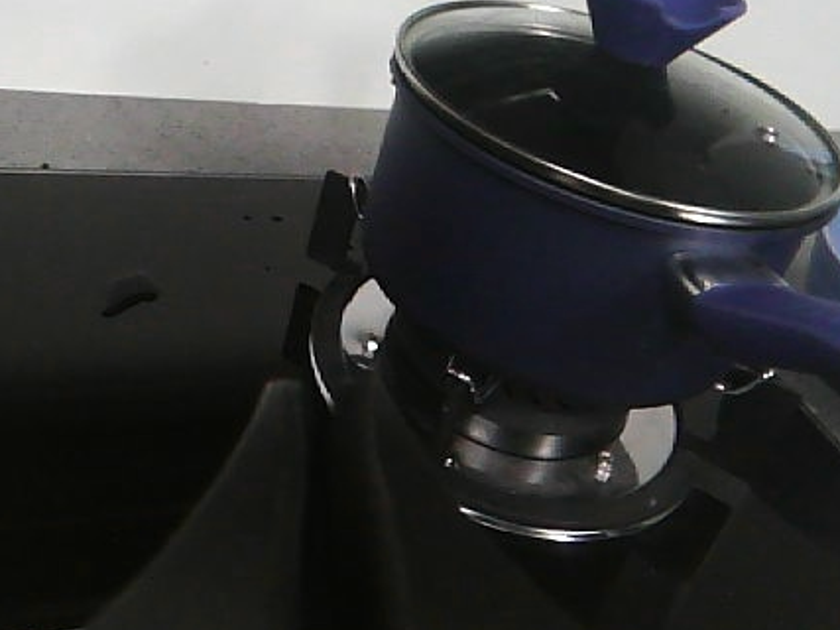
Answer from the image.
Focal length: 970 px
Query: What is the separation between the fingertips and the pot at (563, 254) in mm?
Result: The fingertips are 203 millimeters from the pot at (563, 254).
Query: Do we move right or left to line up with the lid knob at (660, 8)?
Result: It's right for the lid knob at (660, 8).
Query: Along the approach axis only, how far from the fingertips to the lid knob at (660, 8) in mm?
Result: I'd say 221 millimeters.
